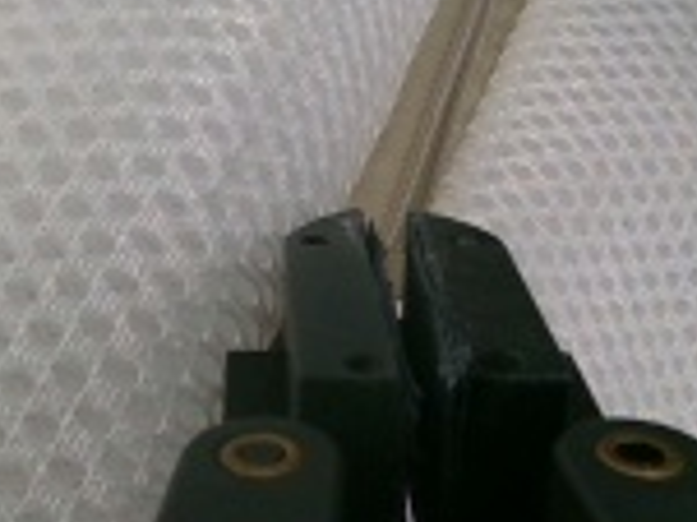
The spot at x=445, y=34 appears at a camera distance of 15.6 centimetres.
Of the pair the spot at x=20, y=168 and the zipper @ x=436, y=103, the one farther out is the zipper @ x=436, y=103.
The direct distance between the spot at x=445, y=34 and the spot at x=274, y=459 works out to 9.8 centimetres.
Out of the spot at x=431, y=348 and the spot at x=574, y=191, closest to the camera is the spot at x=431, y=348.
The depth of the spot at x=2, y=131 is 11.2 centimetres.
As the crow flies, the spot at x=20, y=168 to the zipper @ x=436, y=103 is 6.5 centimetres.
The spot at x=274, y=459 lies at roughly 7.4 centimetres from the camera.
